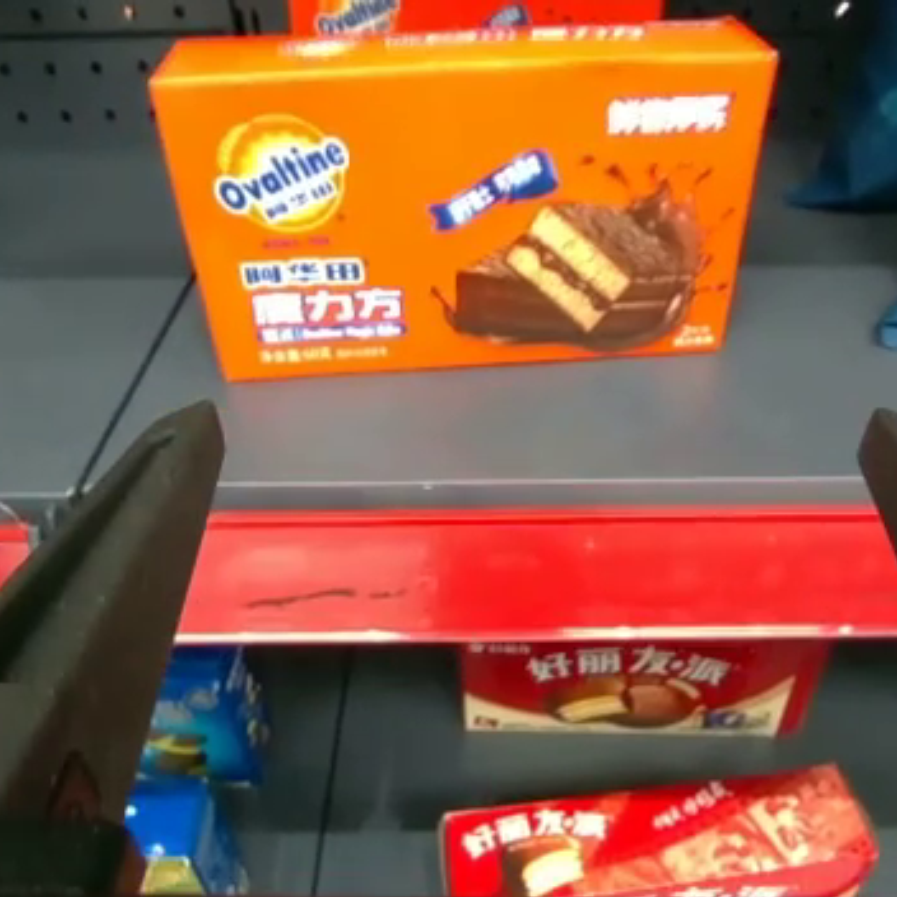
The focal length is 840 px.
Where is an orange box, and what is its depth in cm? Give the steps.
Pixel: (467, 192)
Edge pixels: (179, 210), (749, 190)
Size in pixels = √((749 - 179)² + (210 - 190)²) = 570 px
Actual size ≈ 19.8 cm
Depth = focal length × actual size / size in pixels = 840 × 19.8 / 570 = 29.2 cm
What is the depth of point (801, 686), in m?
0.665
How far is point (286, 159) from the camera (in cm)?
27.5
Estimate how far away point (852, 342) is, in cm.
34.2
